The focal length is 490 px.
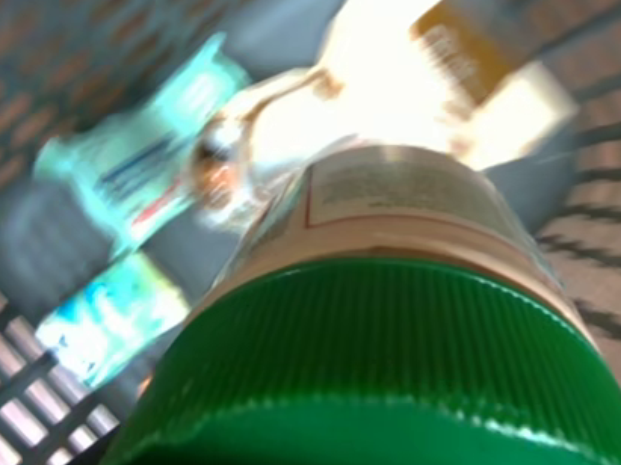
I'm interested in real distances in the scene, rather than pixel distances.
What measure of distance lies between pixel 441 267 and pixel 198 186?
230mm

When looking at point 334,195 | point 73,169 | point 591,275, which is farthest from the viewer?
point 73,169

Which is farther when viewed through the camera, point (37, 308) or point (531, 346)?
point (37, 308)

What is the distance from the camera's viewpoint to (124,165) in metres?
0.289

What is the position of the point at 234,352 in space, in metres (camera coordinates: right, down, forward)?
(-0.009, 0.015, 0.063)

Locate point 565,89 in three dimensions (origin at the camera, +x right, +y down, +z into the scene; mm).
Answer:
(168, -94, 309)

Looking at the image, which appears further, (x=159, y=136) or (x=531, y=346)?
(x=159, y=136)

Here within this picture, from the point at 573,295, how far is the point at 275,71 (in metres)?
0.222

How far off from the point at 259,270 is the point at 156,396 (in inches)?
0.89

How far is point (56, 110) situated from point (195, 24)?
88 mm

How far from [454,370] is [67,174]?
11.19 inches

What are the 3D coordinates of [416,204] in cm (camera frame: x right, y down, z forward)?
(1.8, -0.5, 8.4)

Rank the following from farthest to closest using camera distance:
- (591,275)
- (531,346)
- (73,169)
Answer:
(73,169) → (591,275) → (531,346)

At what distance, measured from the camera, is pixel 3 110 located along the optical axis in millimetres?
240

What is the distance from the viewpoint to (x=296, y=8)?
1.024ft

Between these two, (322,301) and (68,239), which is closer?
(322,301)

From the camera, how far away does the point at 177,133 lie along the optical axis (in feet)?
0.967

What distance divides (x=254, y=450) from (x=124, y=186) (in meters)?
0.258

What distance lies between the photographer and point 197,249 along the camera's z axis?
32.4 cm

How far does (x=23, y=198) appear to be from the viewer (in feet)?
1.017

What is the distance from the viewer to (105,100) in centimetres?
29.2

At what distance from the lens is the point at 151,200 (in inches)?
11.43

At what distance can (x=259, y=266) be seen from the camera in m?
0.078
